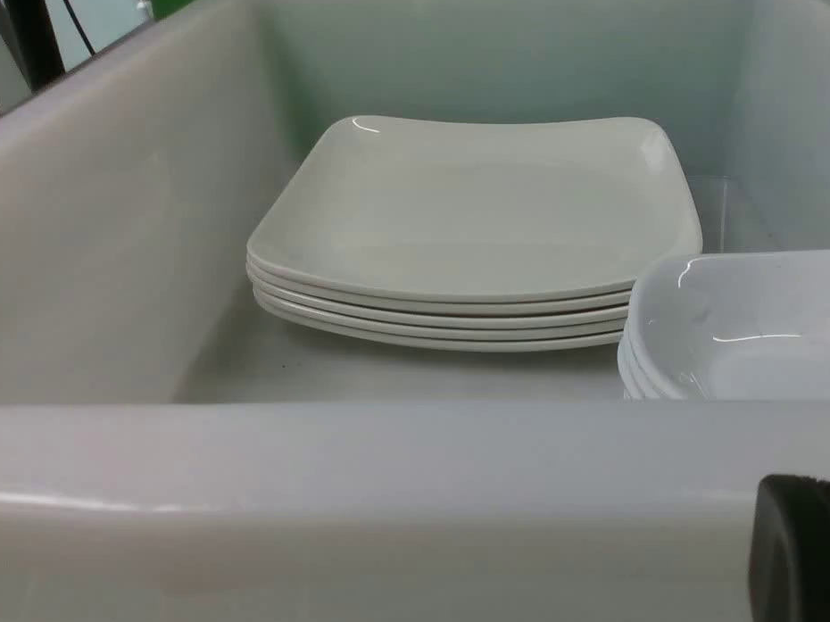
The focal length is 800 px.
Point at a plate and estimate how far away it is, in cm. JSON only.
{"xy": [491, 213], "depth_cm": 48.2}
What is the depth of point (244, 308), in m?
0.46
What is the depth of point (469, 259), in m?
0.44
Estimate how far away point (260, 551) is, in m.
0.14
